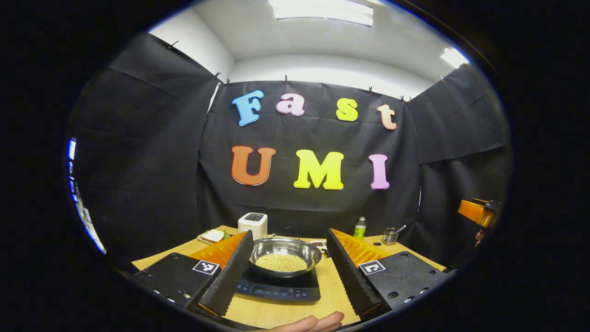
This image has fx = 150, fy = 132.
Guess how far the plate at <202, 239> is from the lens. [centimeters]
I'd estimate 50.3 centimeters.
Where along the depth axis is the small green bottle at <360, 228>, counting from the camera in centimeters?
Depth: 62.9 centimeters.
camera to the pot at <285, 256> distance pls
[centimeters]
Close to 46.1 centimeters.
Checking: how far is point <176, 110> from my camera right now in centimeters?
62.9 centimeters from the camera.
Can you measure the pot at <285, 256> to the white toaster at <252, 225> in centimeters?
That's roughly 21.7 centimeters.
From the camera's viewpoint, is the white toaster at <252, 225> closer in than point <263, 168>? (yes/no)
Yes.
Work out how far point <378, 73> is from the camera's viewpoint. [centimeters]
Depth: 127.6 centimeters.
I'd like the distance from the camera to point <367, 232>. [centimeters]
86.5 centimeters, roughly.
